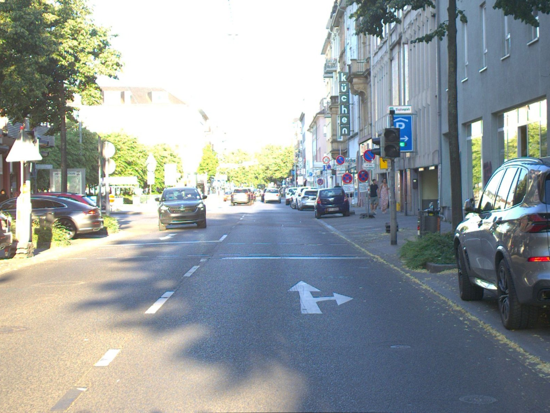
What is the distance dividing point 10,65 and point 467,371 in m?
25.6

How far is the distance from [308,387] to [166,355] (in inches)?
80.9

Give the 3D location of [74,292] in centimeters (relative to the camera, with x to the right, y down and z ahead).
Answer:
(-296, 126, 1739)

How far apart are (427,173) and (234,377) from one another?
45596 mm

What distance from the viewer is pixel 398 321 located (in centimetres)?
1319

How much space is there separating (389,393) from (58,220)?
24948 mm

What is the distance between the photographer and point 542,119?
2943 cm

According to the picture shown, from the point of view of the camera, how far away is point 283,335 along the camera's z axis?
12.0 meters

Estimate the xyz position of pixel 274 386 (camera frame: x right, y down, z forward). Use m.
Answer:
(0.00, 1.35, 8.94)

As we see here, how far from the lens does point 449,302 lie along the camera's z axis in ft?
50.5

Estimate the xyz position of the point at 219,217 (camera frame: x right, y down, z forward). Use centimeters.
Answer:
(-219, 42, 4616)

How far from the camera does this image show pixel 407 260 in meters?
23.6

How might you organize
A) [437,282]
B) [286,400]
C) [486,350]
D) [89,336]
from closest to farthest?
[286,400] < [486,350] < [89,336] < [437,282]

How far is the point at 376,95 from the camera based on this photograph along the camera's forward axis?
75838mm

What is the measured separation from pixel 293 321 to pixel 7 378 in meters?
4.36

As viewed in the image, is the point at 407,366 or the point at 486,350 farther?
the point at 486,350

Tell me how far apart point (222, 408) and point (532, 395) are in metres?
2.38

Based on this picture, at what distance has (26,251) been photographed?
27.2m

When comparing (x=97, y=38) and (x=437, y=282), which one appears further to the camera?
(x=97, y=38)

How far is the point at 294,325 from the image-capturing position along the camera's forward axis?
12726 mm

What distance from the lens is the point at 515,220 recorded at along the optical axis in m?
12.1

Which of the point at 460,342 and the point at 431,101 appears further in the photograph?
the point at 431,101

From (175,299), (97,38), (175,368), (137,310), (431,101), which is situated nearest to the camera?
(175,368)
